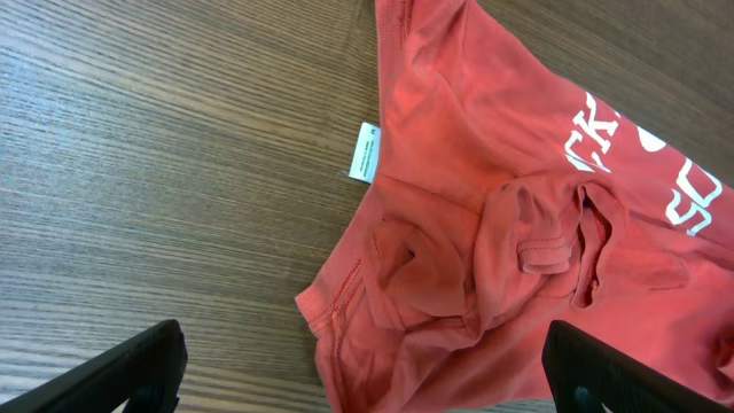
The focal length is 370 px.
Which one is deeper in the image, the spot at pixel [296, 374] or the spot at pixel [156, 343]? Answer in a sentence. My answer is the spot at pixel [296, 374].
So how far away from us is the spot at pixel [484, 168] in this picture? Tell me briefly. 23.8 cm, roughly.
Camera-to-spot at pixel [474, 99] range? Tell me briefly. Roughly 23.6 cm.
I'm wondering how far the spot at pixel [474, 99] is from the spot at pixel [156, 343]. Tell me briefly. Looks like 21.6 cm.
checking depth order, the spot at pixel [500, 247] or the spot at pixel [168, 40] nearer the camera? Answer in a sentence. The spot at pixel [168, 40] is nearer.
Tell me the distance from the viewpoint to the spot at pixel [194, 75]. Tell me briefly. Around 18.7 cm.
